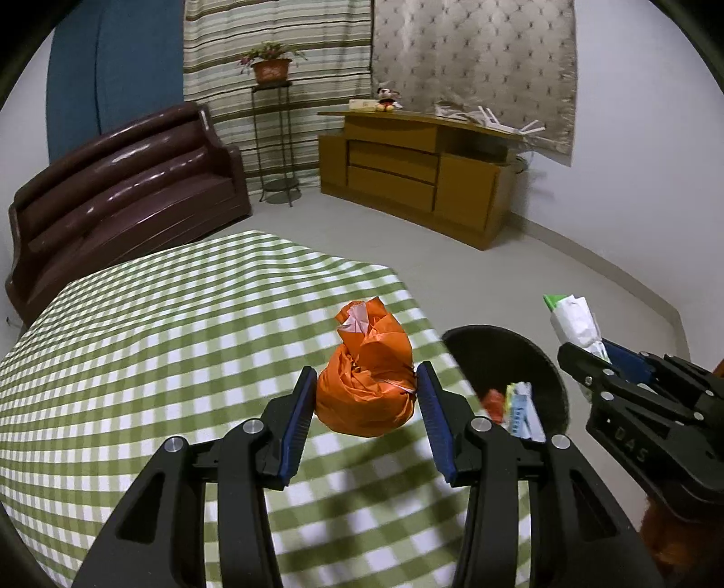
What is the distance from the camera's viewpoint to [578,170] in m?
1.155

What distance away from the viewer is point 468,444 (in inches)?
2.77

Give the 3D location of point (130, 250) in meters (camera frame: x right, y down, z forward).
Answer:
(-1.352, -0.310, 1.144)

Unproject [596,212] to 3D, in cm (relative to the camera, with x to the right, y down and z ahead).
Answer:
(141.8, -56.8, 120.5)

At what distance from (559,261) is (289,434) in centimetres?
184.1

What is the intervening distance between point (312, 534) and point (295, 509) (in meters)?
0.019

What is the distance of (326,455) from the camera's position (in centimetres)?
15.6

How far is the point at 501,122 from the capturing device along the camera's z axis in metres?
1.289

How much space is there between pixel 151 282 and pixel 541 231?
1.981 m

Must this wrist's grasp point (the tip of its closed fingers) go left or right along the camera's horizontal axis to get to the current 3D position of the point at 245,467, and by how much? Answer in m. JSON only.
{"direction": "left", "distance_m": 0.031}

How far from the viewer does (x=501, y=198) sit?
131.9 cm

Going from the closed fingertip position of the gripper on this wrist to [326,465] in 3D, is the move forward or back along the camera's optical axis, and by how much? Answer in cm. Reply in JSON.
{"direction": "forward", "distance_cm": 2.0}

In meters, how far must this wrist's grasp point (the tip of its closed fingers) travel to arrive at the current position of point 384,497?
0.079

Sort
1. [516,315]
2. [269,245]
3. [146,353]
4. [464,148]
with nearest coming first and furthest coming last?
[146,353] < [269,245] < [516,315] < [464,148]

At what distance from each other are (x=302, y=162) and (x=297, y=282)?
2058mm

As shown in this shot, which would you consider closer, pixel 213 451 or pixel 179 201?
pixel 213 451

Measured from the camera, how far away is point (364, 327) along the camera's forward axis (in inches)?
4.39

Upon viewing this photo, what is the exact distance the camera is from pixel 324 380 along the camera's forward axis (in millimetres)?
103

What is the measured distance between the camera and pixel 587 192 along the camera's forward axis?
1.190 m

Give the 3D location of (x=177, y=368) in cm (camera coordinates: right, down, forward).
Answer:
(-16.5, 5.6, 19.7)

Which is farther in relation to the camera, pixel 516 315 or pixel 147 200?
pixel 147 200

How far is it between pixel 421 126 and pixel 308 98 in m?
1.103

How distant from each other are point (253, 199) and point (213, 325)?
2.049 m

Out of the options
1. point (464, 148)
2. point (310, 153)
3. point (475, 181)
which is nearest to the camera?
point (475, 181)

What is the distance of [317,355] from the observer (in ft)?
0.700

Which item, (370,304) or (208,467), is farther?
(370,304)

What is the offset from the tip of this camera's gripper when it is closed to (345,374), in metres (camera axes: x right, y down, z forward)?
(-0.008, -0.009, -0.029)
